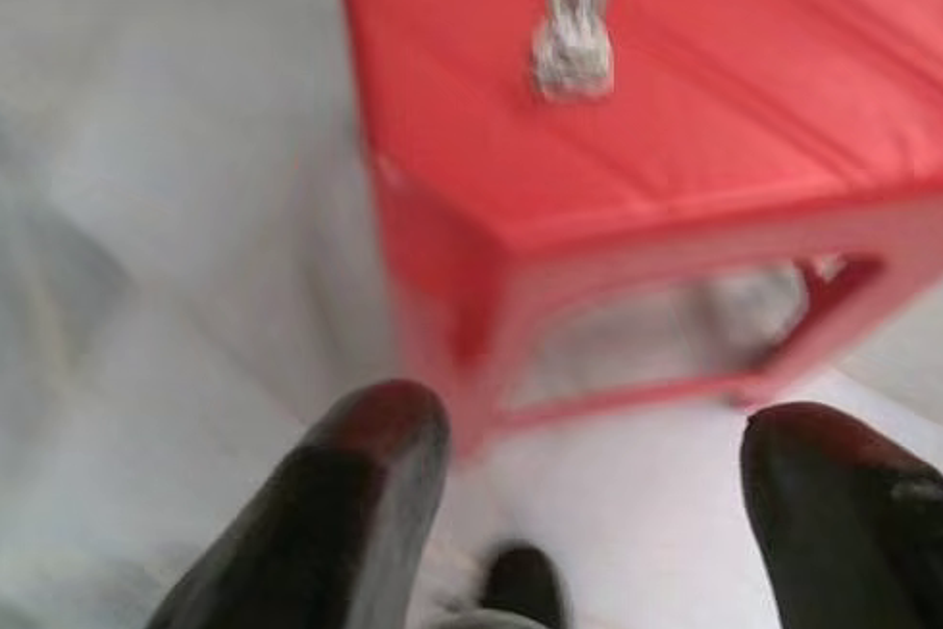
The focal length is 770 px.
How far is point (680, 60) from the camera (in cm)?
24.9
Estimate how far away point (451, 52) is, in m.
0.24
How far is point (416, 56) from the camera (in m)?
0.24
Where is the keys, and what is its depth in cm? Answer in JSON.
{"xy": [574, 24], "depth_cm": 24.5}
